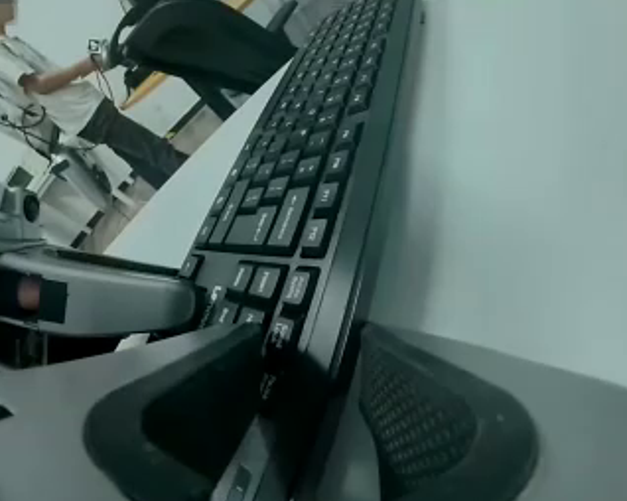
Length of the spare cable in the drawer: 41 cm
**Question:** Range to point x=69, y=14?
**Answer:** Looks like 56.2 inches.

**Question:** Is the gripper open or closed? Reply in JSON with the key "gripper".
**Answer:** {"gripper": "open"}

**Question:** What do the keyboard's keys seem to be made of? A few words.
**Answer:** Black plastic

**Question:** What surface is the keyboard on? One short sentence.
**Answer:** It is on a plain white tabletop.

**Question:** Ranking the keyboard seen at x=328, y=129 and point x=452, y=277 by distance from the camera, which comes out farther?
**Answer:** The more distant is the keyboard seen at x=328, y=129.

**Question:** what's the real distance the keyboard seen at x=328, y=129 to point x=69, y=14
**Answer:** Roughly 111.1 inches.

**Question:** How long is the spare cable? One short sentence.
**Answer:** The spare cable is 41 cm long.

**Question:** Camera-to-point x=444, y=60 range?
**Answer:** Depth: 6.7 inches.

